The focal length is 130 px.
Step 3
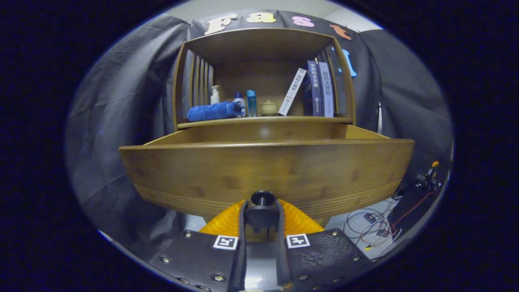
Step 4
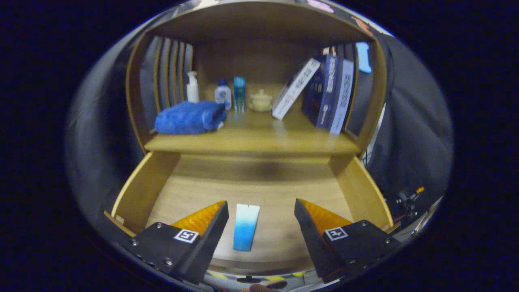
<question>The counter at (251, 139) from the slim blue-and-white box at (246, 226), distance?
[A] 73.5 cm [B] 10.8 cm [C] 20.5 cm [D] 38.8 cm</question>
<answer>C</answer>
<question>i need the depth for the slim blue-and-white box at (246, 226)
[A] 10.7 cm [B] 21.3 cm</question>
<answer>B</answer>
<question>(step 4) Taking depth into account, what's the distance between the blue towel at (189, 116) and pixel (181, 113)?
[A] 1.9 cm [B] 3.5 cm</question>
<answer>B</answer>
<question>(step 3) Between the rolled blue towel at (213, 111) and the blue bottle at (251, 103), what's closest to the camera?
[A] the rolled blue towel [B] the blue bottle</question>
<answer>A</answer>
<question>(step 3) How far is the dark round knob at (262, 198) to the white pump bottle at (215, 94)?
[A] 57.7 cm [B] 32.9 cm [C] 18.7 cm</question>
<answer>A</answer>
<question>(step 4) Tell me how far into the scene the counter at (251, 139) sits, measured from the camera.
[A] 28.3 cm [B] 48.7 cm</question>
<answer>A</answer>
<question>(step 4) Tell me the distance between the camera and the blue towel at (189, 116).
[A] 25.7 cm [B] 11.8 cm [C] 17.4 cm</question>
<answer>A</answer>
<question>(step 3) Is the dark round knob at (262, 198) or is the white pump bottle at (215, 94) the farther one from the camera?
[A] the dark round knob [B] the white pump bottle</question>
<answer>B</answer>
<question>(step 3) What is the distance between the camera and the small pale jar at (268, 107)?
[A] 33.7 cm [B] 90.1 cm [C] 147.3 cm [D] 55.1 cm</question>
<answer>D</answer>
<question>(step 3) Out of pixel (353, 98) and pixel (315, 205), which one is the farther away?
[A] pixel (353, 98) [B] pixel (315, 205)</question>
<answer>A</answer>
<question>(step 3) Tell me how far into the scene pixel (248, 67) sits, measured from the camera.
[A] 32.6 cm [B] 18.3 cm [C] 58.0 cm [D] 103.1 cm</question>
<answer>C</answer>
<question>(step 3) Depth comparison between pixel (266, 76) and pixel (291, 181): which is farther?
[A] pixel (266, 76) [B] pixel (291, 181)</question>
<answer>A</answer>
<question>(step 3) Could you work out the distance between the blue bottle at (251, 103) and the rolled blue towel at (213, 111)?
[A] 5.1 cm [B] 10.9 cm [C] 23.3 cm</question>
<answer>C</answer>
